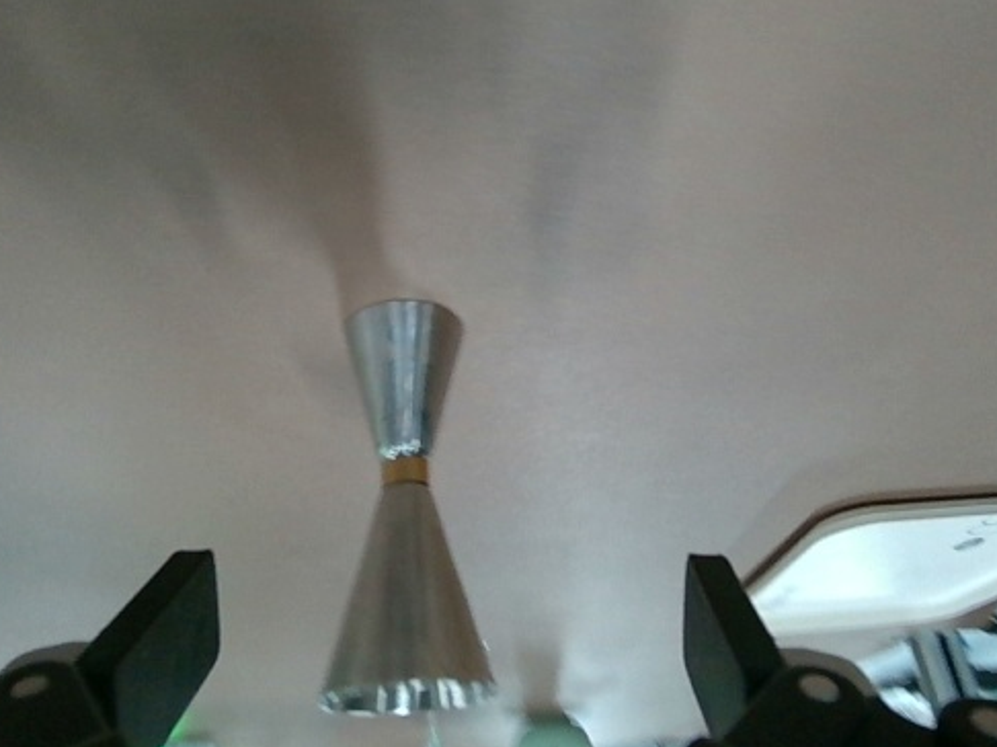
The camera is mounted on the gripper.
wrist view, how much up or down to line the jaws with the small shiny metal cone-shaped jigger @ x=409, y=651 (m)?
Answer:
down by 0.029 m
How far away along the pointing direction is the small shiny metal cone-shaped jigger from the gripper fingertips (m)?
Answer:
0.032 m
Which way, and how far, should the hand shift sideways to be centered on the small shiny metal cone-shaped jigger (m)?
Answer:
left by 0.013 m
